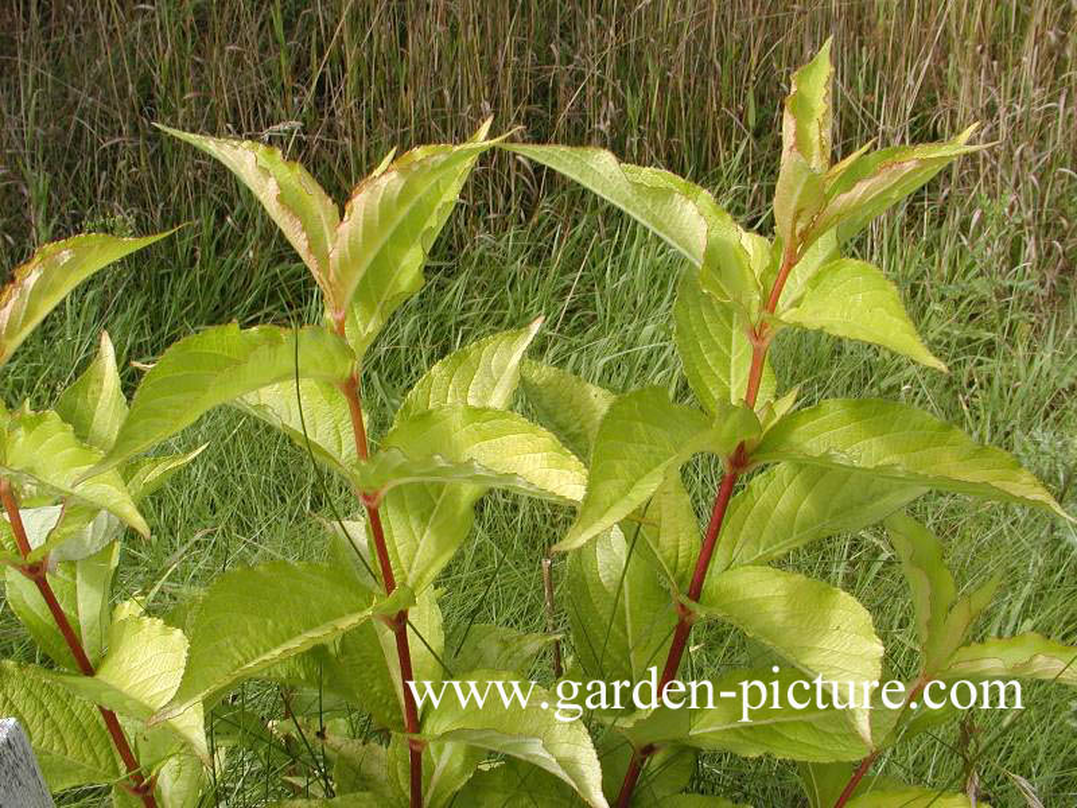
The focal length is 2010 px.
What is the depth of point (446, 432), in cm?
69.8
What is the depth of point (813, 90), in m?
0.71
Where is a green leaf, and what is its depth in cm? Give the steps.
Pixel: (222, 377)
Edge pixels: (98, 469), (333, 334)
Apparent span = √((333 − 98)² + (469 − 334)²) = 271 px
Actual span ≈ 8.5 cm
Distance = focal length × actual span ÷ apparent span = 2010 × 8.5 ÷ 271 = 63.0 cm
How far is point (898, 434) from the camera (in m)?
0.69
